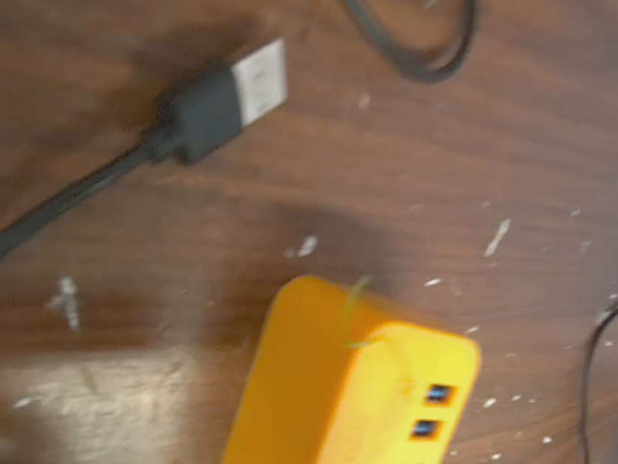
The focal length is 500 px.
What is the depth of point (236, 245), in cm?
11.2
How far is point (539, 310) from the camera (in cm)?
20.0
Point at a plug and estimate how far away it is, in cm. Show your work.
Position in the image: (227, 97)
Endpoints: (150, 147), (284, 60)
Apparent size = sqrt((284 - 150)**2 + (147 - 60)**2) = 160 px
Real size ~ 3.2 cm
Depth = focal length * real size / apparent size = 500 * 3.2 / 160 = 10.0 cm
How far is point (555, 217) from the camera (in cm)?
18.1
